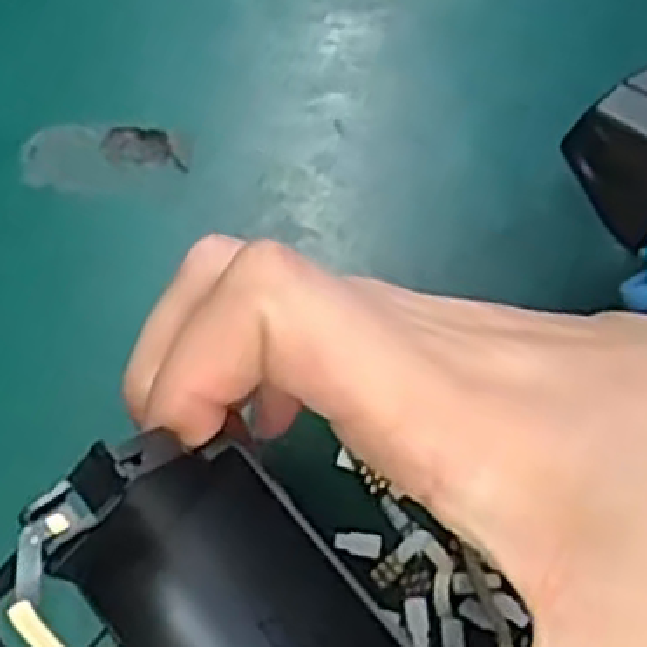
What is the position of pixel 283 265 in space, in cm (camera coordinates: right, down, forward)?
(-0.7, -1.0, 18.3)

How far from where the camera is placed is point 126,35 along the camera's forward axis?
1.049ft

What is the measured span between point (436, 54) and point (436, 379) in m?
0.17

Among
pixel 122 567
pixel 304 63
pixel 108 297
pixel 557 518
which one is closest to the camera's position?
pixel 557 518

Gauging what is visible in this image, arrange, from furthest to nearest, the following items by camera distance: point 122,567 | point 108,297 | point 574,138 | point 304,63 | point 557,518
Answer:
point 304,63 → point 108,297 → point 574,138 → point 122,567 → point 557,518

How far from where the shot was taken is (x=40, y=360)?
28.6cm

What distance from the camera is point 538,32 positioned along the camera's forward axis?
0.33 metres

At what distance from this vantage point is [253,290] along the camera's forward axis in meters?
0.18

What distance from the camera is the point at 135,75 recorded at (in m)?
0.31

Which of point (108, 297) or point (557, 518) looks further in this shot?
point (108, 297)

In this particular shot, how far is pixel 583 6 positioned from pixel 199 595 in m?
0.23

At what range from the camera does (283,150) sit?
0.31 meters

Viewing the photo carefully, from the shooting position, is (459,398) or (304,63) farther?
(304,63)

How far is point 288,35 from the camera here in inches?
12.83

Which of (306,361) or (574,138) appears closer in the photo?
(306,361)

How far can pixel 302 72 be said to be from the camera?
31.9cm

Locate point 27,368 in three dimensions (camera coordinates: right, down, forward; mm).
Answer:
(-78, 12, 285)

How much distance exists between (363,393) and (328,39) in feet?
0.57

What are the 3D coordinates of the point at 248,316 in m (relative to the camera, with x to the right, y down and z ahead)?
(-0.013, -0.001, 0.183)

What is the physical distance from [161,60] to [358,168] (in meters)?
0.07

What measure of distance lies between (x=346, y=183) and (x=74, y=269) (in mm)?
80

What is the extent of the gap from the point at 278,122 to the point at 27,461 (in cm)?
11.7

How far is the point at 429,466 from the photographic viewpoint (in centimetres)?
18.0
